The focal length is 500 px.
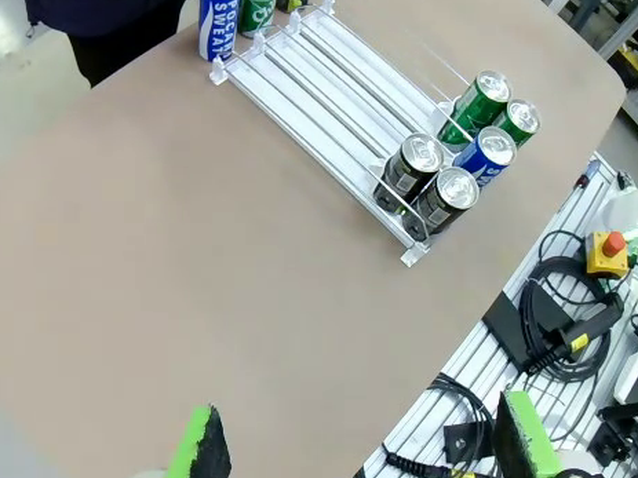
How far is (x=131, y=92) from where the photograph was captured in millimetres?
637

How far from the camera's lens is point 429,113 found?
721 millimetres

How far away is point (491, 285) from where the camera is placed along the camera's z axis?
65.0cm

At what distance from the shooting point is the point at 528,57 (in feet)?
2.75

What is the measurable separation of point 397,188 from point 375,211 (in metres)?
0.07

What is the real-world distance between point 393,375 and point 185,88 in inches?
18.44

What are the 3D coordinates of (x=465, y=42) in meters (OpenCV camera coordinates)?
(0.255, -0.350, 0.810)

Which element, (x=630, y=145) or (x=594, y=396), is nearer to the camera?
(x=594, y=396)

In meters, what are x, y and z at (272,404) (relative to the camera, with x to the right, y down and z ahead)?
(-0.053, 0.185, 0.538)

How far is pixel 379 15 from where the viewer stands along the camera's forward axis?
78.4 centimetres

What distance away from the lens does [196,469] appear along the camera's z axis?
11.2cm

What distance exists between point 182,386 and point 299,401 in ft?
0.44

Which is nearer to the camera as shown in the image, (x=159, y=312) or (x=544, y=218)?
(x=159, y=312)

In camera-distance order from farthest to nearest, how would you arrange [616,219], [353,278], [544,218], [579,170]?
[616,219] > [579,170] > [544,218] > [353,278]

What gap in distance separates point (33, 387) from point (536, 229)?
2.326 ft

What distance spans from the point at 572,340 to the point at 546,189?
0.26m

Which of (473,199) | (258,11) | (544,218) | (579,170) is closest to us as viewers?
(473,199)

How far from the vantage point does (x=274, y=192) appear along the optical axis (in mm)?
628

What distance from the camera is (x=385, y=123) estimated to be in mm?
695

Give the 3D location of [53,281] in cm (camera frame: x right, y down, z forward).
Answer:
(-31.4, 4.6, 53.1)

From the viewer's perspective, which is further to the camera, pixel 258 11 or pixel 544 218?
pixel 544 218

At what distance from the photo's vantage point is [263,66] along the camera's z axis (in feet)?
2.26

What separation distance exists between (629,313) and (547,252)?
22.6 centimetres
